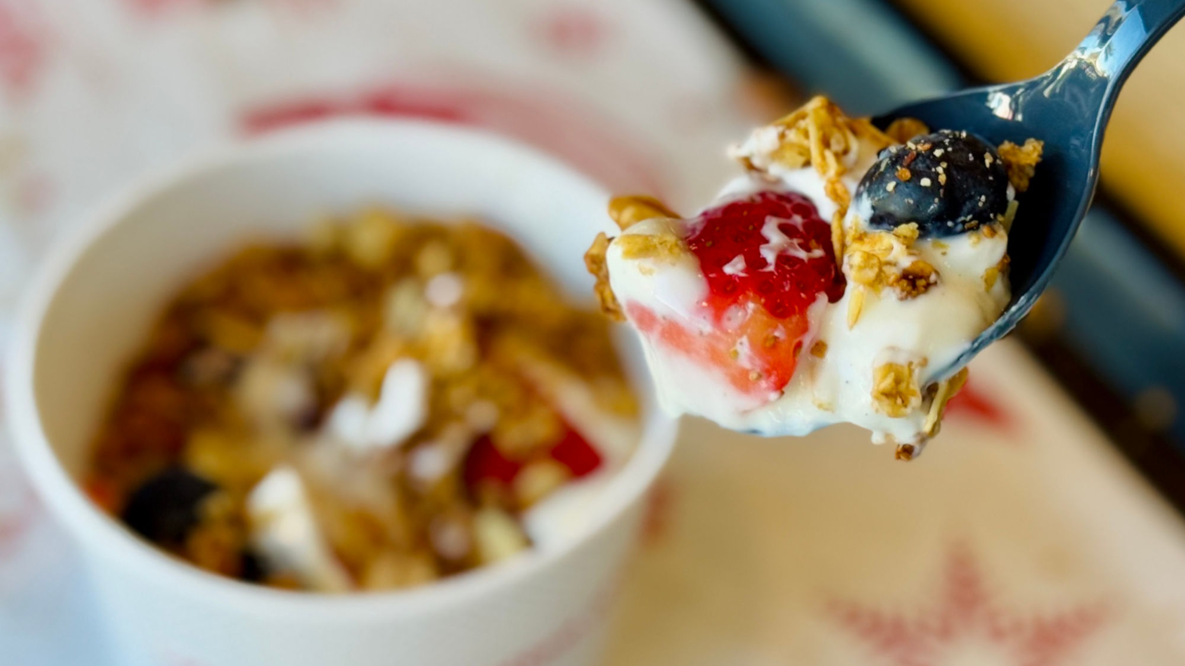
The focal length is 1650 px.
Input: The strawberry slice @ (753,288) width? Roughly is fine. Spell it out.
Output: Two centimetres.
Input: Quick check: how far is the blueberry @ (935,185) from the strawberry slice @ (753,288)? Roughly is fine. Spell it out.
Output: Two centimetres.
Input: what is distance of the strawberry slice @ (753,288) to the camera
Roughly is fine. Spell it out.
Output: Fifteen centimetres.
